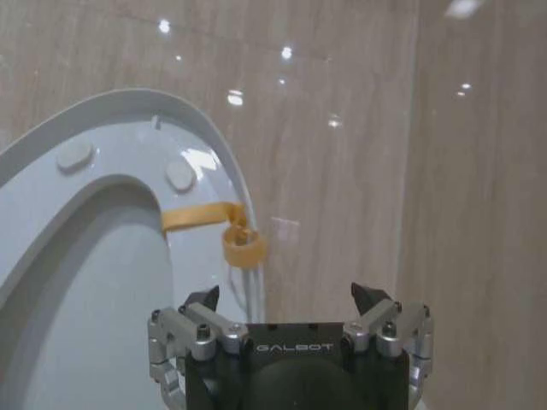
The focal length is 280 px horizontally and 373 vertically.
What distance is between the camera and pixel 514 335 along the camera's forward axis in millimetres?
357

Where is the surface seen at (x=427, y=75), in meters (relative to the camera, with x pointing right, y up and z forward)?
(0.351, 0.232, 0.642)

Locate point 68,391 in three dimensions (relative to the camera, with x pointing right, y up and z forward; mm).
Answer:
(-236, -156, 307)

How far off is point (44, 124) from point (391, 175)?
638 mm

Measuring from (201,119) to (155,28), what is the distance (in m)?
0.370

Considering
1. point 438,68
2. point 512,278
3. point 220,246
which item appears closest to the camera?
point 220,246

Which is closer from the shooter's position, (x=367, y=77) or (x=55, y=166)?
(x=55, y=166)

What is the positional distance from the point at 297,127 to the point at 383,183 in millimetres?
223

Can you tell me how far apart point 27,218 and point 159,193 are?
5.65 inches

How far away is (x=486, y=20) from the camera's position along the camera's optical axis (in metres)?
0.471

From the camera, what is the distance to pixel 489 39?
0.462 metres

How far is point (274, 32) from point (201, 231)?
1.613 ft

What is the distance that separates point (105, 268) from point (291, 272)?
1.182 feet

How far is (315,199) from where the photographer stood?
2.049ft

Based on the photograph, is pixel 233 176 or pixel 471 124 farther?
pixel 471 124

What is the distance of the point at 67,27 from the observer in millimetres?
607

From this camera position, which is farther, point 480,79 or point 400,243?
point 400,243

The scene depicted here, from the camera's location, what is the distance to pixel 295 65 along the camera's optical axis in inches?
25.88

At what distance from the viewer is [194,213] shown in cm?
30.9

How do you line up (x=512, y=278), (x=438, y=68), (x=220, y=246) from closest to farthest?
(x=220, y=246) < (x=512, y=278) < (x=438, y=68)

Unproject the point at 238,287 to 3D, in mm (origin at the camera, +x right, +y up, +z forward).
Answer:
(-41, -63, 292)

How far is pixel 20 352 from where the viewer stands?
0.978 ft

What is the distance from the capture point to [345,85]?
663 millimetres
